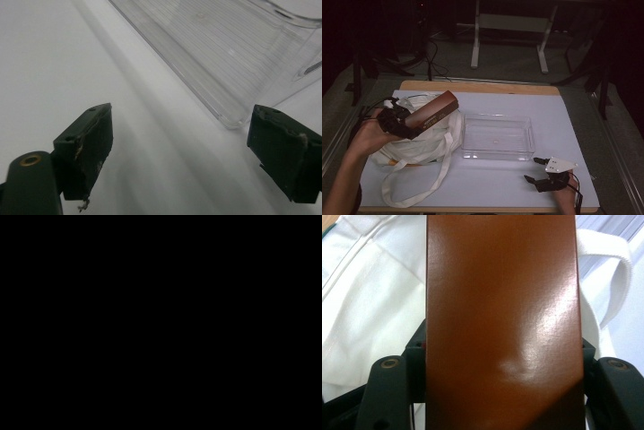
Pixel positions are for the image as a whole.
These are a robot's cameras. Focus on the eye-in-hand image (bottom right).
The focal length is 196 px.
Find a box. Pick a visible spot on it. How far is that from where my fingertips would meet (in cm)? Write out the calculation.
Where the fingertips would meet: at (490, 326), depth ≈ 11.2 cm
Box: at (503, 319), depth ≈ 7.2 cm
Forward = object depth - fingertip depth = 7.2 - 11.2 = -4.0 cm
Right of the fingertips ≈ 0.1 cm
Down from the fingertips ≈ -0.3 cm
Straight-line distance = √(forward² + right² + down²) = √((-4.0)² + 0.1² + (-0.3)²) = 4.0 cm
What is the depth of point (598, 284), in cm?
25.6
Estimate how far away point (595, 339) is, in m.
0.158
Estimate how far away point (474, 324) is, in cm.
7.2
